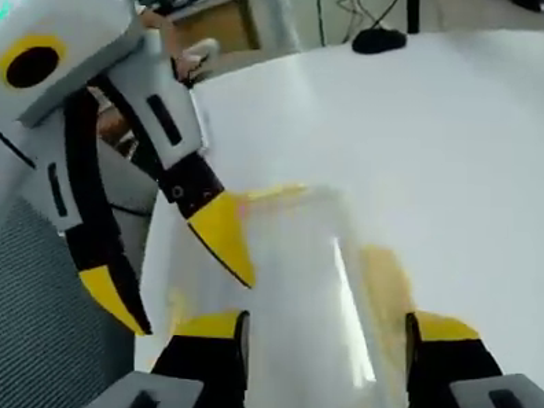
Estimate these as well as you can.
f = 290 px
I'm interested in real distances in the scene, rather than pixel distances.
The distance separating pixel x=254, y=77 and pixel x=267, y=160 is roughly 224mm.
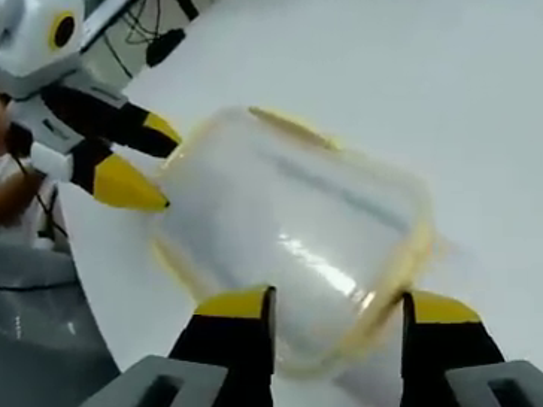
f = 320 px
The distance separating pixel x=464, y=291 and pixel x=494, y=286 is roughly 19mm.
